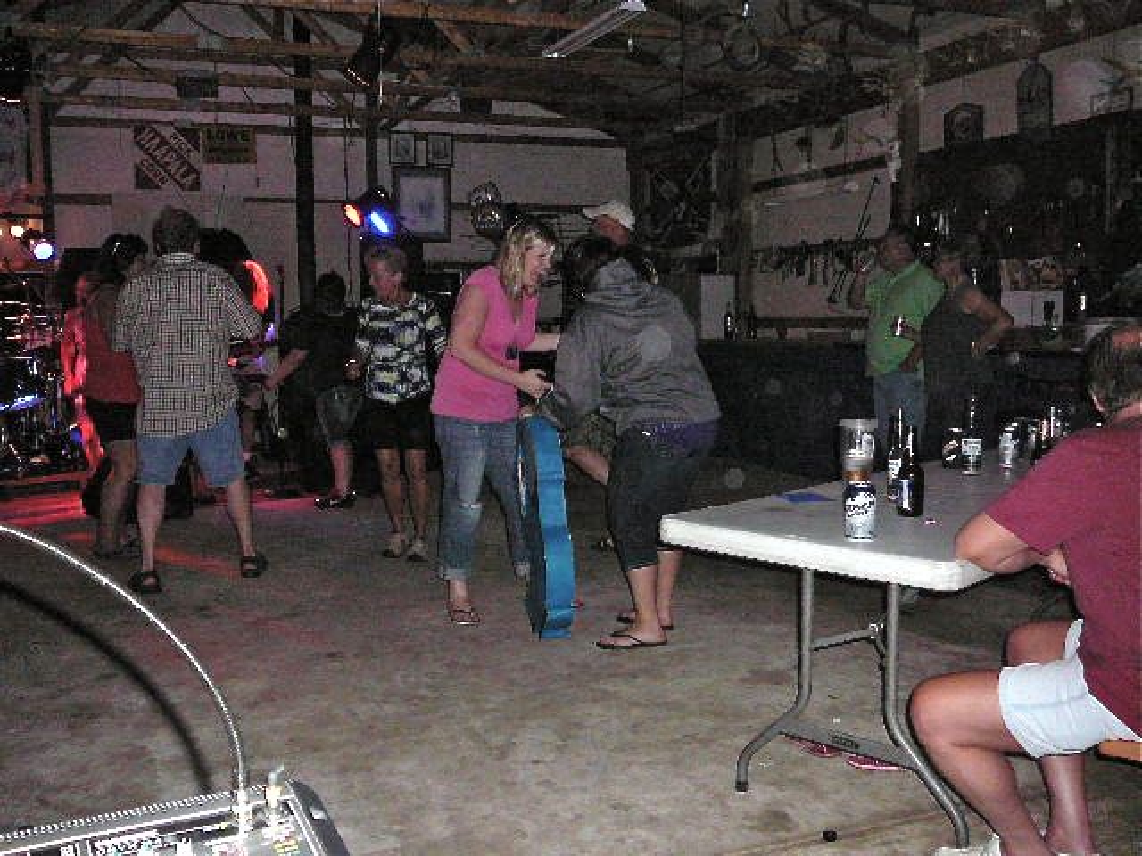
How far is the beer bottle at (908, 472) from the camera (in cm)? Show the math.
Edge pixels: (912, 428), (909, 517)
Real size parallel to the image plane: about 21.3 cm
Size in the image = sqrt((912 - 909)^2 + (517 - 428)^2) = 89 px
Focal length: about 1150 px
Depth = focal length * real size / size in the image = 1150 * 21.3 / 89 = 275.2 cm
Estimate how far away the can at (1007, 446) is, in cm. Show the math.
Edge pixels: (1011, 422), (1006, 470)
Real size parallel to the image plane: about 15.7 cm
Size in the image = sqrt((1011 - 1006)^2 + (470 - 422)^2) = 48 px
Depth = focal length * real size / size in the image = 1150 * 15.7 / 48 = 376.1 cm
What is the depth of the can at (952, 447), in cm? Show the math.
Edge pixels: (953, 426), (950, 468)
Real size parallel to the image plane: about 13.5 cm
Size in the image = sqrt((953 - 950)^2 + (468 - 426)^2) = 42 px
Depth = focal length * real size / size in the image = 1150 * 13.5 / 42 = 369.6 cm
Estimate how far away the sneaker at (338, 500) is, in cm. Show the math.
Edge pixels: (314, 506), (356, 497)
Real size parallel to the image plane: about 27.6 cm
Size in the image = sqrt((356 - 314)^2 + (506 - 497)^2) = 43 px
Depth = focal length * real size / size in the image = 1150 * 27.6 / 43 = 738.1 cm
